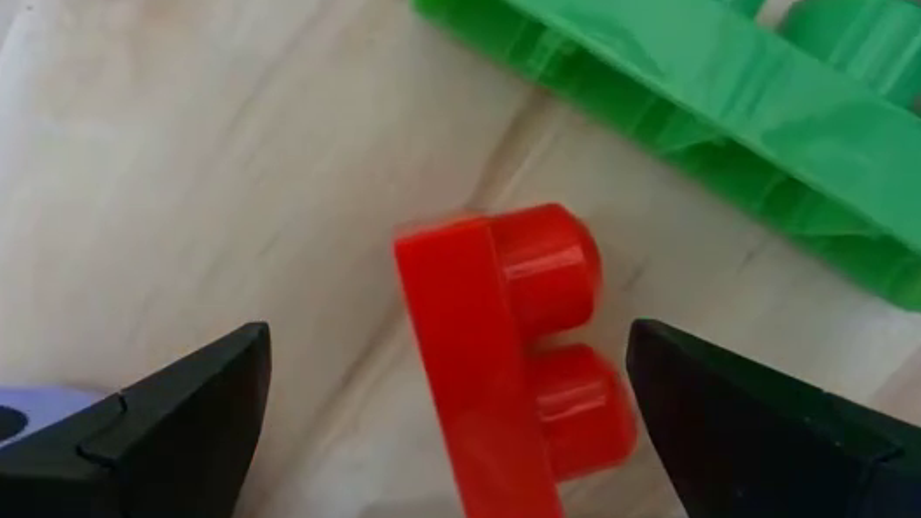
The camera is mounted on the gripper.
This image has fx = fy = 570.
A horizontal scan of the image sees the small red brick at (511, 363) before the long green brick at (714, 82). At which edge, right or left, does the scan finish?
Right.
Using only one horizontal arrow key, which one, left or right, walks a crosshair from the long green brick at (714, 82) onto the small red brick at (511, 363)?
Left.
